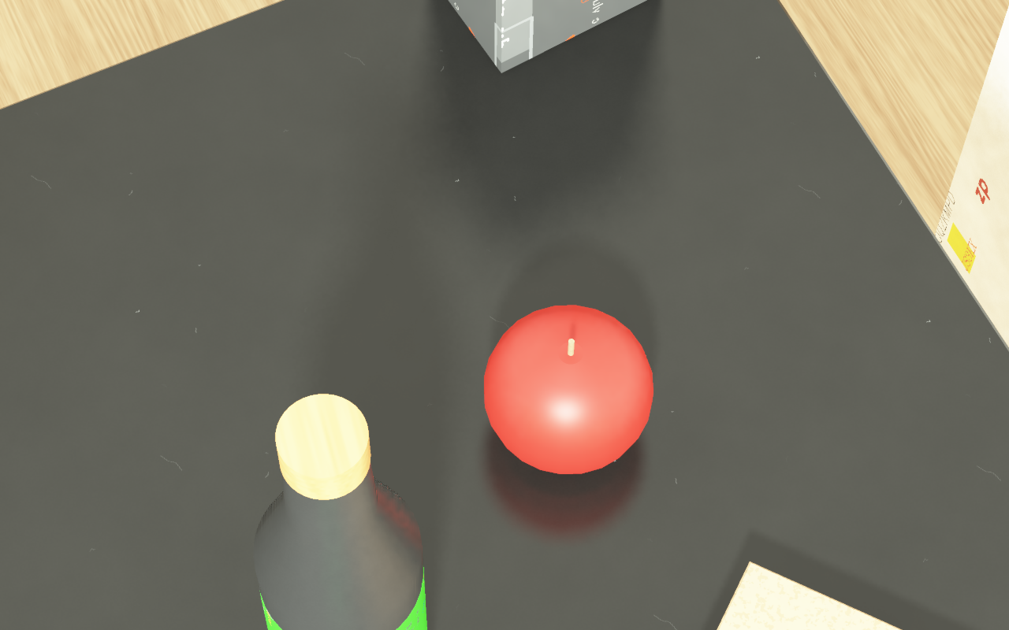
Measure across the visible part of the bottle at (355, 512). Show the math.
True span ≈ 5.2 cm
Edge pixels: (262, 518), (410, 509)
Apparent span = √((410 - 262)² + (518 - 509)²) = 148 px
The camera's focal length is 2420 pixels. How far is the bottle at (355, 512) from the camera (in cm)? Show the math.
Distance from the camera = focal length × true span / apparent span = 2420 × 5.2 / 148 = 85.0 cm
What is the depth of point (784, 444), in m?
1.033
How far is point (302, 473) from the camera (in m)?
0.771
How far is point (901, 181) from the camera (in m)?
2.093
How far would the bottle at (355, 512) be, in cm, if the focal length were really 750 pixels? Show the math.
Distance from the camera = focal length × true span / apparent span = 750 × 5.2 / 148 = 26.4 cm
